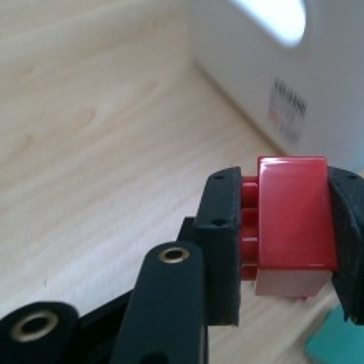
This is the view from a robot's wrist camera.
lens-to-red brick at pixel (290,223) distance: 91 millimetres
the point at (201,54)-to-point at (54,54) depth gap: 45 millimetres
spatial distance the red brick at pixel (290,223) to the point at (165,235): 125 millimetres
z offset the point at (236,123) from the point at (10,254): 39 millimetres
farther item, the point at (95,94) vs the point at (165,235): The point at (95,94)
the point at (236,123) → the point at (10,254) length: 156 millimetres
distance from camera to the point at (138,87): 273 millimetres
